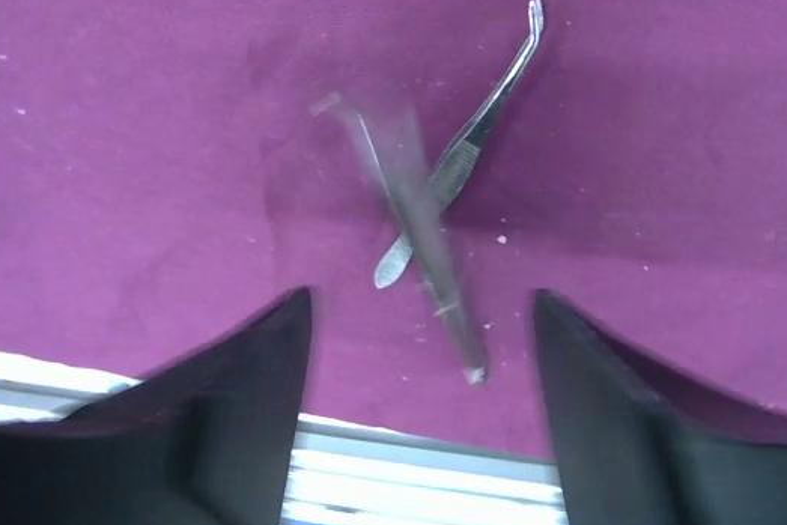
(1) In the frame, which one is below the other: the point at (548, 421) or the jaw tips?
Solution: The point at (548, 421) appears below the jaw tips in the frame.
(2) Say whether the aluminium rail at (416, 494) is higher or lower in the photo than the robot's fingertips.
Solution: In the photo, the aluminium rail at (416, 494) appears lower than the robot's fingertips.
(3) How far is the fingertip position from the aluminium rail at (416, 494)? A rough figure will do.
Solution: My estimate: 6 in.
